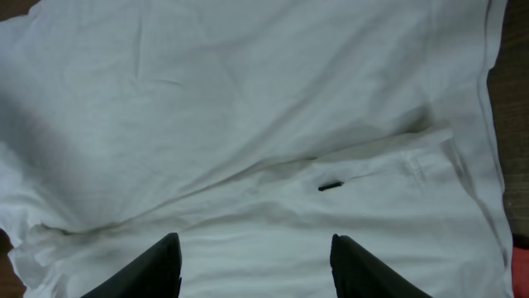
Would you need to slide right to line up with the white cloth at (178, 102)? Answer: nope
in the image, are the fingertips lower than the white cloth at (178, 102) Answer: yep
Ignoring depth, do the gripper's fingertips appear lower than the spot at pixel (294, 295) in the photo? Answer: nope
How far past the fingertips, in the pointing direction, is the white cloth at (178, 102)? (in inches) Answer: ~6.3 in
